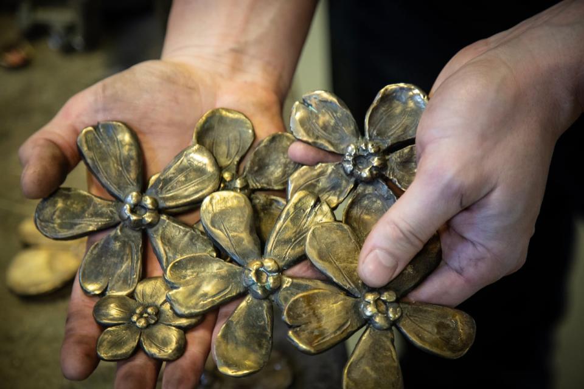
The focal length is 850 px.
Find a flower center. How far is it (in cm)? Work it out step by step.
Position in the image: (364, 160)
Opposite edges: (341, 162), (386, 160)
Span in the image = √((386 - 341)² + (162 - 160)²) = 45 px
True span ≈ 2.4 cm
Depth = focal length · true span / span in the image = 850 · 2.4 / 45 = 45.3 cm
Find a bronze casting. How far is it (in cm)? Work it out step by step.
Position in the image: (243, 275)
Opposite edges: (218, 366), (300, 191)
Span in the image = √((300 - 218)² + (366 - 191)²) = 193 px
True span ≈ 9.5 cm
Depth = focal length · true span / span in the image = 850 · 9.5 / 193 = 41.8 cm
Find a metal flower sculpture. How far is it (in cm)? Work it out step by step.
Position in the image: (129, 207)
Opposite edges: (53, 238), (208, 151)
Span in the image = √((208 - 53)² + (238 - 151)²) = 178 px
True span ≈ 9.5 cm
Depth = focal length · true span / span in the image = 850 · 9.5 / 178 = 45.4 cm
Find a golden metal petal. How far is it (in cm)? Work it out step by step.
Position in the image: (74, 214)
Opposite edges: (34, 216), (117, 211)
Span in the image = √((117 - 34)² + (216 - 211)²) = 83 px
True span ≈ 4.4 cm
Depth = focal length · true span / span in the image = 850 · 4.4 / 83 = 45.1 cm
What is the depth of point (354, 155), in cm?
45.4
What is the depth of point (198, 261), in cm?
41.9
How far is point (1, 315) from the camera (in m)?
0.52
